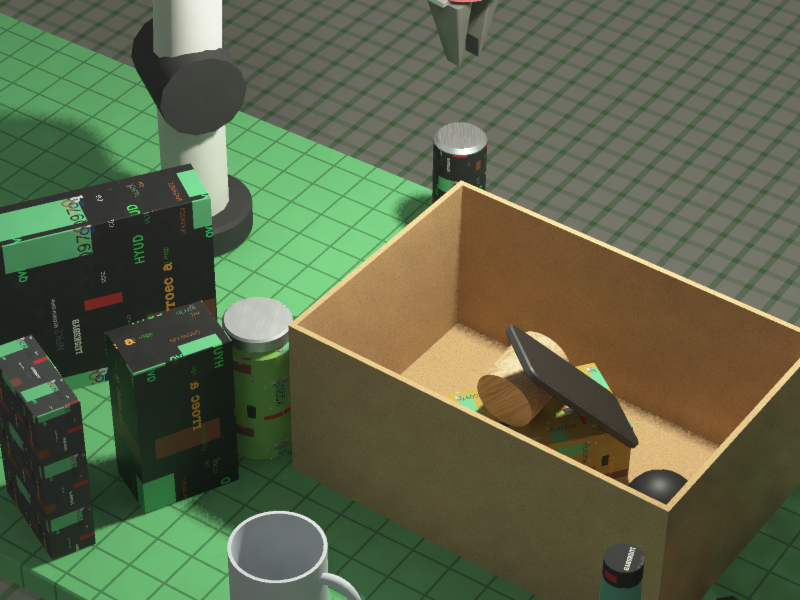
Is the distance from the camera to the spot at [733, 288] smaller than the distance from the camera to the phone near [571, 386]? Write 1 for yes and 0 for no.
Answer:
0
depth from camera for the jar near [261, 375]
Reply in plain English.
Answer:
The depth of the jar near [261, 375] is 2.01 m.
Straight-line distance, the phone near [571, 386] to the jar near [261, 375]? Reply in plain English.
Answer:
The phone near [571, 386] and the jar near [261, 375] are 0.27 m apart.
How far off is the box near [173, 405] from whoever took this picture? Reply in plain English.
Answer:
The distance between the lens and the box near [173, 405] is 1.97 m.
